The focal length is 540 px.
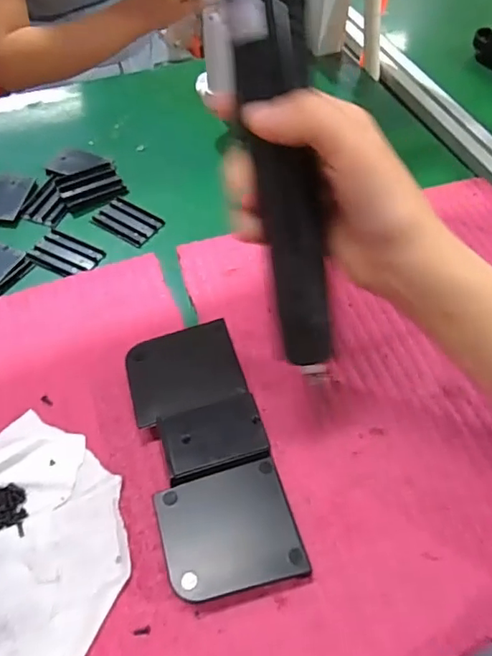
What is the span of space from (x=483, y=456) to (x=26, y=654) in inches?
10.89

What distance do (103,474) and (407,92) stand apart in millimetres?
519

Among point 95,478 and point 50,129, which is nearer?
point 95,478

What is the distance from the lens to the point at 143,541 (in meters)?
0.32

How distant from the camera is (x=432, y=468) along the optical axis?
0.34 m

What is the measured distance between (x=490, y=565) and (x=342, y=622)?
9.1 cm

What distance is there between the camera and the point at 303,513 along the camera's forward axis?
0.32 meters

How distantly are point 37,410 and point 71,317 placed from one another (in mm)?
72

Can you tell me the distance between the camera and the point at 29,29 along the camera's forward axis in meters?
0.69

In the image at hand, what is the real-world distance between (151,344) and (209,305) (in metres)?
0.07

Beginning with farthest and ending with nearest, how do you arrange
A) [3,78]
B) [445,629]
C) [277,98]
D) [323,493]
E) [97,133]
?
[3,78] → [97,133] → [323,493] → [445,629] → [277,98]

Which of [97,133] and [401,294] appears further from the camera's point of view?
[97,133]

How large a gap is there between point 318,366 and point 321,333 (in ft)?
0.07

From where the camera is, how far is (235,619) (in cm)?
29.7

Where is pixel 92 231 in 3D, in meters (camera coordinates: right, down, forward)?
(-0.129, -0.083, 0.457)

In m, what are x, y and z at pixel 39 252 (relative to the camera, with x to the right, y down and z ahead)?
(-0.165, -0.062, 0.441)

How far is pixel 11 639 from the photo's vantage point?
292mm

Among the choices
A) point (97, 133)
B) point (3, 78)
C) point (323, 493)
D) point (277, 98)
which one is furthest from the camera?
point (3, 78)

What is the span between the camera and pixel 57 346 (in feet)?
1.28

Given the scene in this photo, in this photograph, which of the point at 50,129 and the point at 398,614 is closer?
the point at 398,614

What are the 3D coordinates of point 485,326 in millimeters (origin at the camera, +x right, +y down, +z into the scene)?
(115, -1, 251)

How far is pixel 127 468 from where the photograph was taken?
340 millimetres

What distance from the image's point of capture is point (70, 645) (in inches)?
11.44
